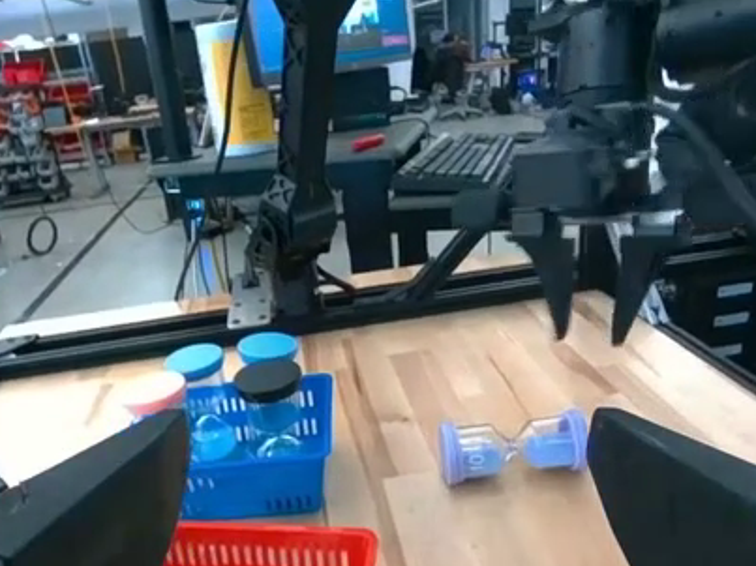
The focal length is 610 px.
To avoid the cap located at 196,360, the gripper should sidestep right.
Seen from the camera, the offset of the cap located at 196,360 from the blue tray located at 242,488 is 1.5 inches to the left, 3.3 inches up and 1.3 inches forward.
